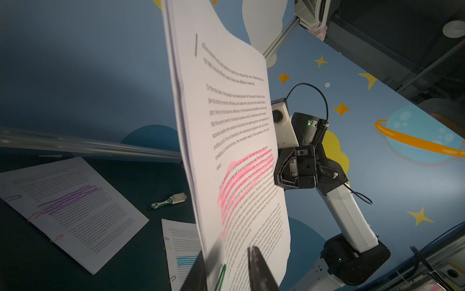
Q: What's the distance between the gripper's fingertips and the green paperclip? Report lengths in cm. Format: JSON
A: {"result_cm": 1.9}
